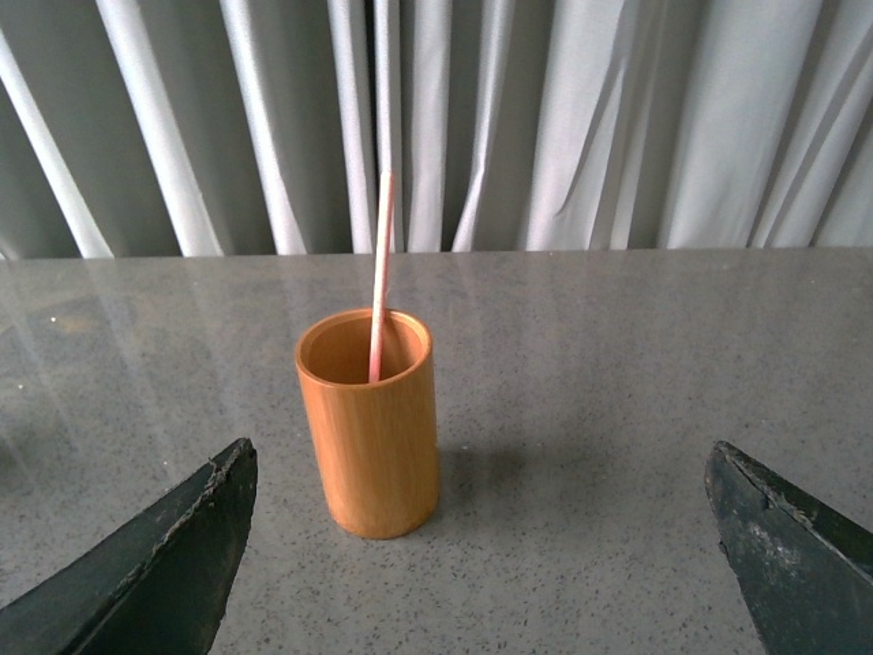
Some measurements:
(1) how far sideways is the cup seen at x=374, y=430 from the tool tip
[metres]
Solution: left 0.043
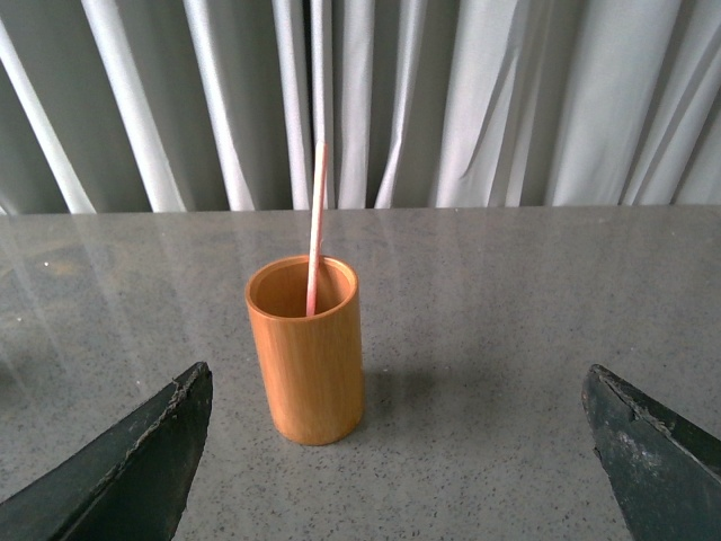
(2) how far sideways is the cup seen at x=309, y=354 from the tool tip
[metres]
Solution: left 0.043
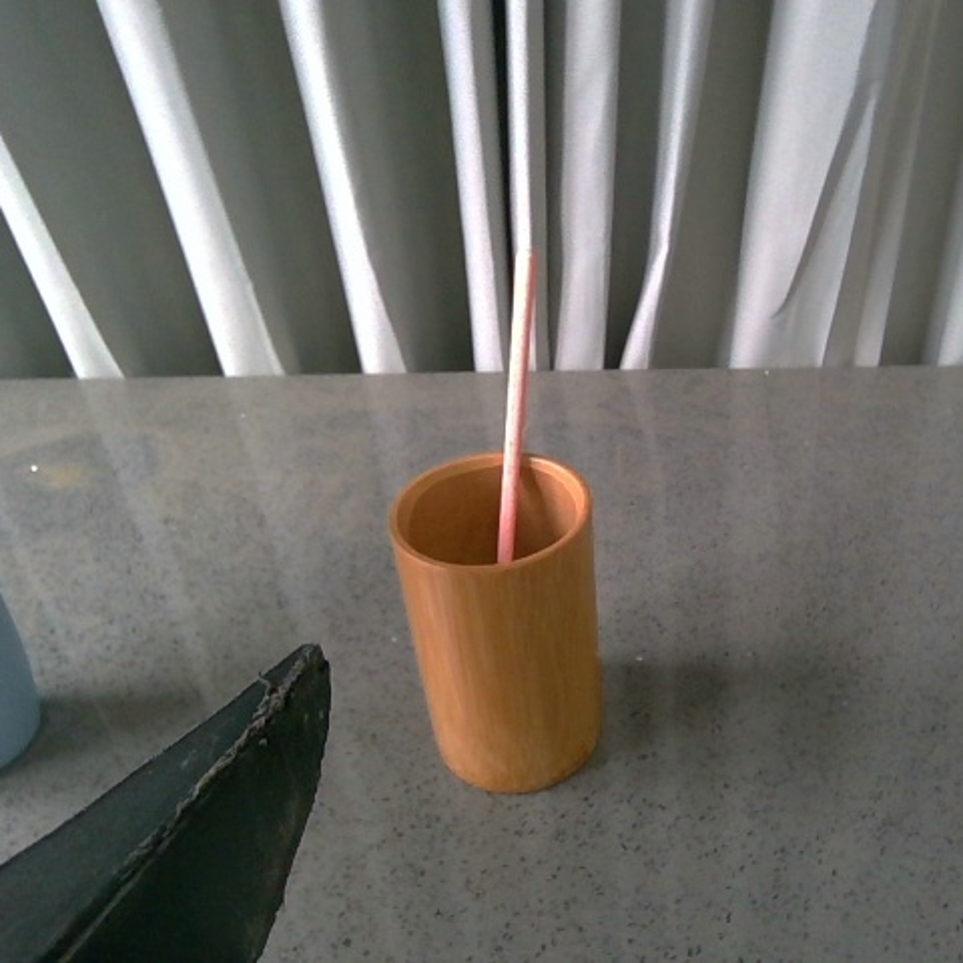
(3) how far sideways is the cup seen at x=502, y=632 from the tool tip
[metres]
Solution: left 0.043
